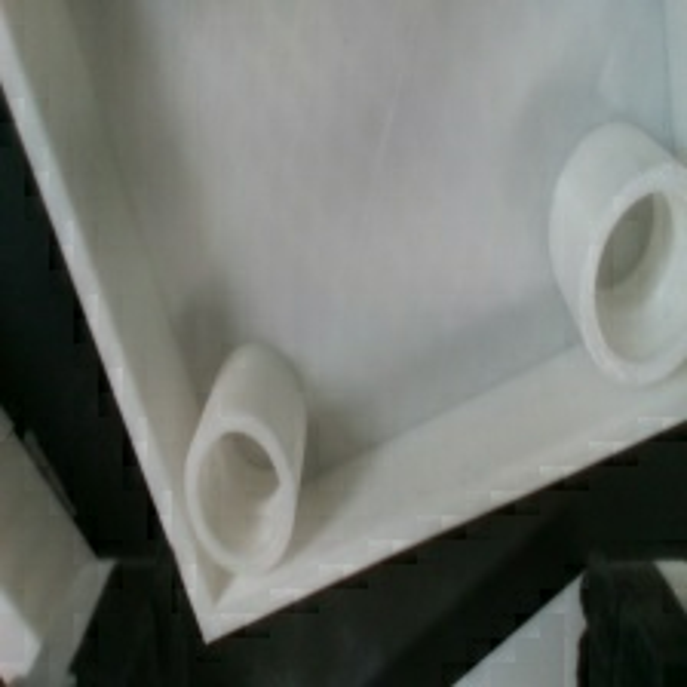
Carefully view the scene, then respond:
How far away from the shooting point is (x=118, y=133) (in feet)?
0.46

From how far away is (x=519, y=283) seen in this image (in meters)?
0.14

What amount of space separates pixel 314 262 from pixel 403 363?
0.113ft

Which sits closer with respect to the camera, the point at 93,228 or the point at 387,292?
the point at 93,228

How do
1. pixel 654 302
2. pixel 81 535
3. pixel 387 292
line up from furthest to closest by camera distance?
1. pixel 81 535
2. pixel 387 292
3. pixel 654 302

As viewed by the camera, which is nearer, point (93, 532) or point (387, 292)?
point (387, 292)

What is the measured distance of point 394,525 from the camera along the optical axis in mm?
136

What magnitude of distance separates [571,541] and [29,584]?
18.2 cm

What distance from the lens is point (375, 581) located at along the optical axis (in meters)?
0.18

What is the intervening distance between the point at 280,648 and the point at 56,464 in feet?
0.29

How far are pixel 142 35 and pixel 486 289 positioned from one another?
107 mm

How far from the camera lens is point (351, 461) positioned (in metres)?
0.16

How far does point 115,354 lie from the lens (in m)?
0.13

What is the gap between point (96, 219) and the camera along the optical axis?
0.428ft

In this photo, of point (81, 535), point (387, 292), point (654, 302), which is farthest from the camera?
point (81, 535)

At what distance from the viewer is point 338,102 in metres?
0.14

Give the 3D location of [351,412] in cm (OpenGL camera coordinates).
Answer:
(0.1, -1.4, -16.2)

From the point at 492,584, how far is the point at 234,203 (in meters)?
0.12

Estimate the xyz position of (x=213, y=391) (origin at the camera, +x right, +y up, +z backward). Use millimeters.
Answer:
(-41, -9, -146)

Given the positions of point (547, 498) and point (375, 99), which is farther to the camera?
point (547, 498)

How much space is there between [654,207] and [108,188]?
0.15m

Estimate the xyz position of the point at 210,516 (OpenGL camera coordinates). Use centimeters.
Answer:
(-4.0, -2.9, -13.9)

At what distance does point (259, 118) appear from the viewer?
0.456 feet
